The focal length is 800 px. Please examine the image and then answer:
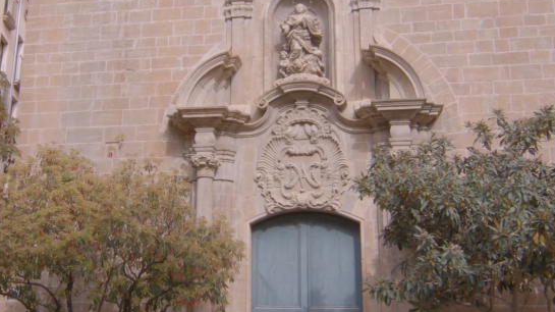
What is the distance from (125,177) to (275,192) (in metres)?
2.64

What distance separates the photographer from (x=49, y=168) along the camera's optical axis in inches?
360

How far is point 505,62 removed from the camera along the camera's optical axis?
450 inches

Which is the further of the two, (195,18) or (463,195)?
(195,18)

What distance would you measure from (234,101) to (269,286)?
2.74 m

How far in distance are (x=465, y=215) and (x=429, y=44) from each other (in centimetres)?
395

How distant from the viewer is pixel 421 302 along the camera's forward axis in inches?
335

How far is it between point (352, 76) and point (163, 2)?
128 inches

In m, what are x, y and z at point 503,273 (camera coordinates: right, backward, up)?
(2.35, -8.48, -1.22)

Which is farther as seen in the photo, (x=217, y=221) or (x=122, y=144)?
(x=122, y=144)

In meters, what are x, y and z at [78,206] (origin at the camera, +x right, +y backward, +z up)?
(-2.16, -8.58, -0.55)

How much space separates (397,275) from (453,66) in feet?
10.5

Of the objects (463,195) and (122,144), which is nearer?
(463,195)

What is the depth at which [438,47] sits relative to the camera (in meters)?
11.6

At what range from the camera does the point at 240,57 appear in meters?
11.9

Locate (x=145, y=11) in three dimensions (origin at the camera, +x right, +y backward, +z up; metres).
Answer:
(-2.09, -12.43, 2.28)

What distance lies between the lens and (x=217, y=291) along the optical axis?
29.9ft

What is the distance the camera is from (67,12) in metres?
12.6

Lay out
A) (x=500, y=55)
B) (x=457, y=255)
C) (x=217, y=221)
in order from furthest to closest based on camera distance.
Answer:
(x=500, y=55) > (x=217, y=221) > (x=457, y=255)

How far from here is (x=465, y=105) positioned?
11299mm

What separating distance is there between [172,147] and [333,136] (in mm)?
2369

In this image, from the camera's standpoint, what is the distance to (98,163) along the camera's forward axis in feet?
38.5

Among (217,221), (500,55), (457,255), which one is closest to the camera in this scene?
(457,255)
